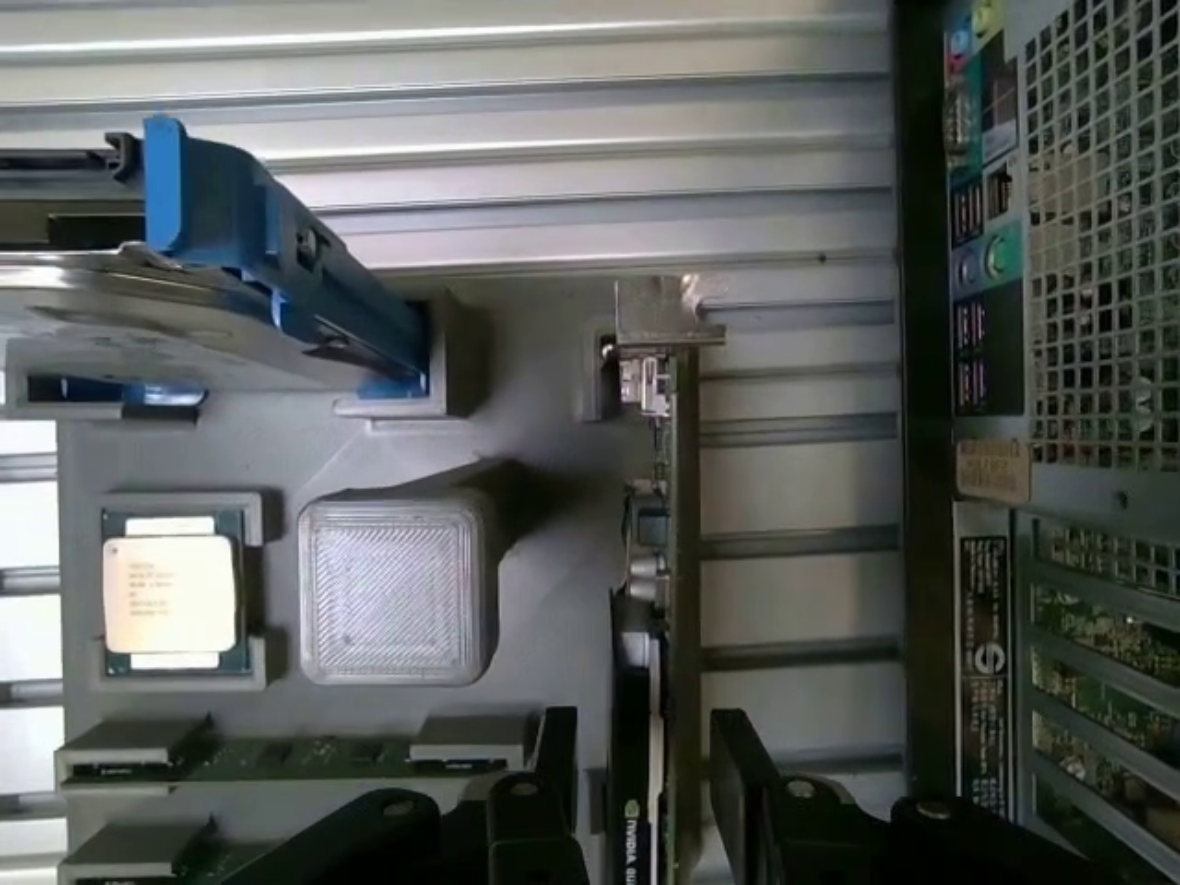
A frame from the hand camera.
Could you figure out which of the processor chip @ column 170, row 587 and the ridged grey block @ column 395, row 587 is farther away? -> processor chip
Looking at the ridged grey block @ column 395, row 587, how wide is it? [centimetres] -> 2.9
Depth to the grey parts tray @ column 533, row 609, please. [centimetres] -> 24.6
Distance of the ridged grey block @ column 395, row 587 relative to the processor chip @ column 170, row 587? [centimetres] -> 16.2
